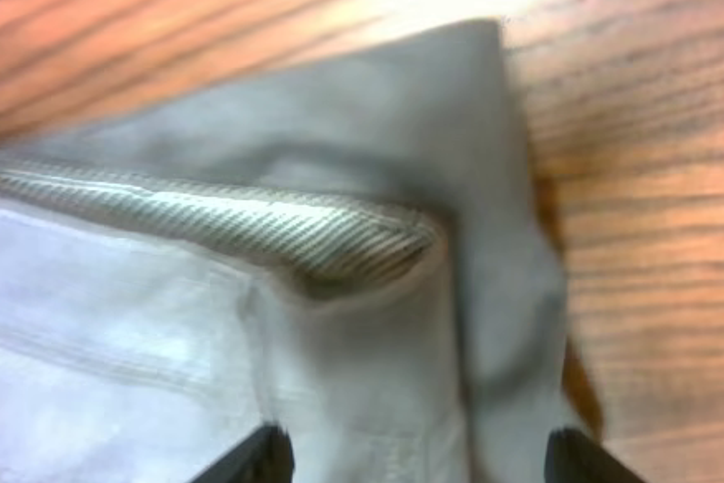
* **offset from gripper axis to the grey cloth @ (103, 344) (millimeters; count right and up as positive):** -104, -28
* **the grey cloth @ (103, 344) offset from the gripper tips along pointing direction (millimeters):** 76
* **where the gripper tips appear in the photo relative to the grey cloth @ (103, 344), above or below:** below
